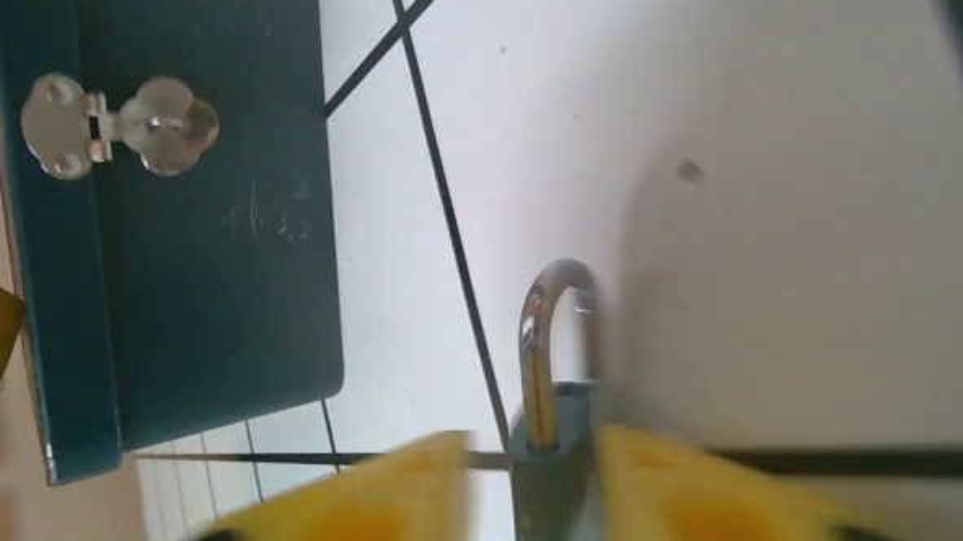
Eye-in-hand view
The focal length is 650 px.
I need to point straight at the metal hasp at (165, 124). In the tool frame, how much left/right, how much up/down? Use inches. It's 3.4 in to the left and 1.0 in up in the gripper's frame.
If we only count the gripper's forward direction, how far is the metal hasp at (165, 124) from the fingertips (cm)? Around 7.7 cm to go.
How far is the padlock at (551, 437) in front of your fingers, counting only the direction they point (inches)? Looks like 0.2 in.
